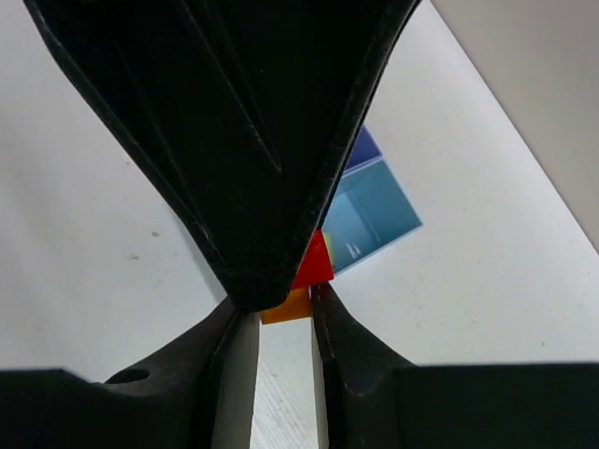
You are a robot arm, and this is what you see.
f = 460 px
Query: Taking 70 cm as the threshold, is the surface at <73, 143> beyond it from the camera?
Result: no
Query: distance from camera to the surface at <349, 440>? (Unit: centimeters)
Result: Its depth is about 3 cm.
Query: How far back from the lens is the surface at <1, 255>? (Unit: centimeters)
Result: About 35 cm from the camera.
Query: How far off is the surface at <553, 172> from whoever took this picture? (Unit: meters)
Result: Estimated at 0.60 m.
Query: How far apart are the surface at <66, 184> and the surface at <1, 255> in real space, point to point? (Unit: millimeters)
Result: About 75 mm, straight-line.
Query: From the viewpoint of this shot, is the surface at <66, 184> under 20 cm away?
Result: no
